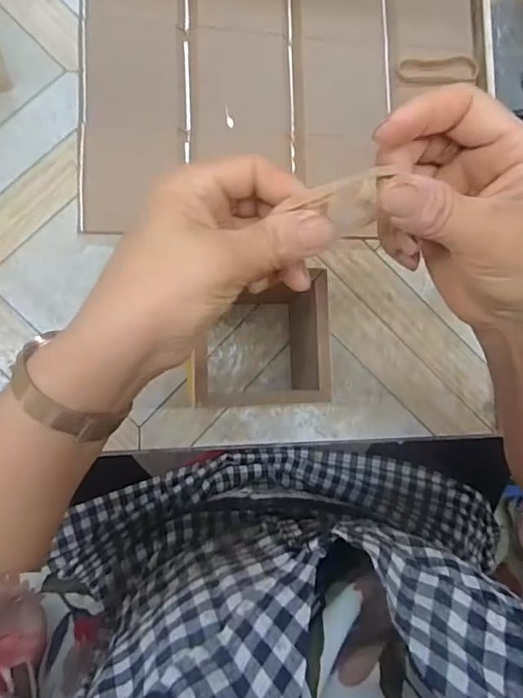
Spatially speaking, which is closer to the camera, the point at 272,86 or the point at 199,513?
the point at 272,86

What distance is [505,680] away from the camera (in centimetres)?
21.3

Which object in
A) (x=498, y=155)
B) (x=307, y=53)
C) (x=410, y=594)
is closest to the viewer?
(x=498, y=155)

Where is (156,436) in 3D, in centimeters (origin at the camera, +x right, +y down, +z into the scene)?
(-8.1, 6.7, 39.2)

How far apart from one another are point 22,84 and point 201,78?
140mm

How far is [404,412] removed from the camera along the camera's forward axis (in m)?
0.429

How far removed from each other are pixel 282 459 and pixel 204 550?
0.649 feet

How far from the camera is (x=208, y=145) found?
412mm

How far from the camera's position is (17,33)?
40.3 cm

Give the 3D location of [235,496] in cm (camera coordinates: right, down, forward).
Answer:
(-2.5, 14.1, 48.7)

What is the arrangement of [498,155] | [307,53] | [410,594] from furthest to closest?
[307,53] → [410,594] → [498,155]

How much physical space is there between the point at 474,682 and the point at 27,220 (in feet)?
1.309

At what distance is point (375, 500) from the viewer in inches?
21.12

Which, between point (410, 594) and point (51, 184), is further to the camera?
point (51, 184)

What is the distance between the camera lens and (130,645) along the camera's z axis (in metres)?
0.265

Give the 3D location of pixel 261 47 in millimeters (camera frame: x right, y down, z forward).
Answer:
(0, -251, 426)

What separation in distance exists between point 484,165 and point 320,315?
0.137 metres

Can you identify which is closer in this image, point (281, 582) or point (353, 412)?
point (281, 582)

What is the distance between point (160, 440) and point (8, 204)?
0.214 m

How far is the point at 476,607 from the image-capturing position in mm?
242

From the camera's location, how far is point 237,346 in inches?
16.15

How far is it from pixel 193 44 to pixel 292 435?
330 mm

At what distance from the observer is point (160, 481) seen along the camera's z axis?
1.711 feet
